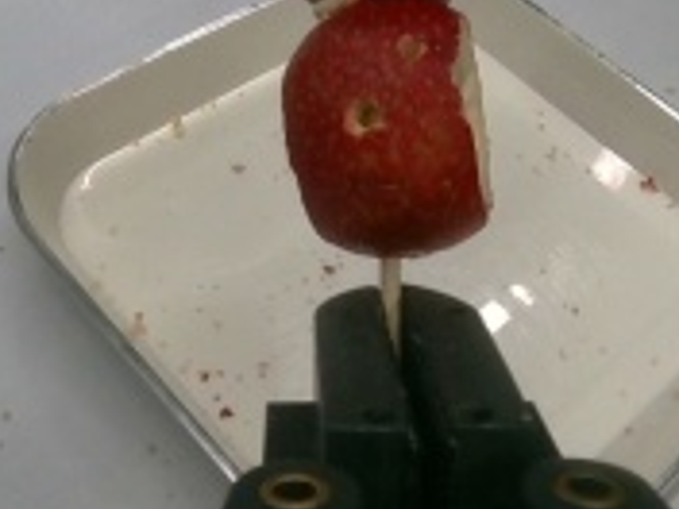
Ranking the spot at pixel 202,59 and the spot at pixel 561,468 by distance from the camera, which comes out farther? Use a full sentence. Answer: Out of the spot at pixel 202,59 and the spot at pixel 561,468, the one further from the camera is the spot at pixel 202,59.
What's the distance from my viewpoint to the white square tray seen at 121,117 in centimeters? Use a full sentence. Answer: The white square tray seen at 121,117 is at a depth of 20.6 cm.
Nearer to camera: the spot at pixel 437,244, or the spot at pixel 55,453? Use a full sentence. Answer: Between the spot at pixel 437,244 and the spot at pixel 55,453, the one that comes first in depth is the spot at pixel 437,244.
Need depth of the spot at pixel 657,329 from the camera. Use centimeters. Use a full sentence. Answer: The depth of the spot at pixel 657,329 is 20.1 cm.
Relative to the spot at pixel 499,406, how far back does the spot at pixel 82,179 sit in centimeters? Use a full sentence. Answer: Taking the spot at pixel 499,406 as the reference, the spot at pixel 82,179 is farther away by 12.1 cm.
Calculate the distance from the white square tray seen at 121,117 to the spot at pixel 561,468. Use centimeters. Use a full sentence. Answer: Measured in 3D, the distance from the white square tray seen at 121,117 to the spot at pixel 561,468 is 16.1 cm.
